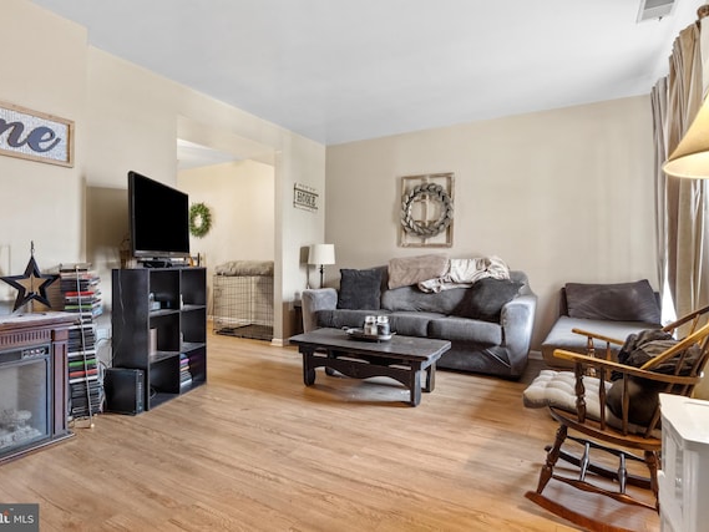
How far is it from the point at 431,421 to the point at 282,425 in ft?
3.09

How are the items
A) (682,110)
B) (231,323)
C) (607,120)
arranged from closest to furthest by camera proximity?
(682,110) < (607,120) < (231,323)

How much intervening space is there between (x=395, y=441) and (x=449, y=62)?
275 centimetres

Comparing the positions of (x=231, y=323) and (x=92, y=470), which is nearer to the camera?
(x=92, y=470)

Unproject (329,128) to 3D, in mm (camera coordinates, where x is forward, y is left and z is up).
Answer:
(4763, 294, 1618)

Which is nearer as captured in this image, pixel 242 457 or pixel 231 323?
pixel 242 457

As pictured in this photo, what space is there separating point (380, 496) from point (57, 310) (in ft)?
7.46

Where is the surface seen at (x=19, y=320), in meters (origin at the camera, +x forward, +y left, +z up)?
(2.06, 1.72, -0.28)

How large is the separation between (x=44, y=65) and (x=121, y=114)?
1.86 feet

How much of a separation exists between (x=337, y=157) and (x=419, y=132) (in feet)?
3.83

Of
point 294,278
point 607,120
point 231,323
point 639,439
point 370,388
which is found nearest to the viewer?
point 639,439

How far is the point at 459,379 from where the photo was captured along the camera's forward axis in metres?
3.51

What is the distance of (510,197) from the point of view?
4.37 meters

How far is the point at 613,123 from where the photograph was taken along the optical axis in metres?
3.88

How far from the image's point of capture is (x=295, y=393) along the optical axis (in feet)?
10.1

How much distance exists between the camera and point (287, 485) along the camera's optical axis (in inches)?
72.1

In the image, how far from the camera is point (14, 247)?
7.79ft

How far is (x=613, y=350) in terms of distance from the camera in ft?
9.26

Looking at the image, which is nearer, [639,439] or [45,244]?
[639,439]

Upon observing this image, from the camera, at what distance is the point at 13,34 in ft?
7.68

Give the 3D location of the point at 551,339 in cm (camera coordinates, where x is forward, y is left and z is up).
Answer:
(293, -142, -53)

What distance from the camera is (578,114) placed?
13.2 ft

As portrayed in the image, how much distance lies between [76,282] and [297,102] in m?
2.50
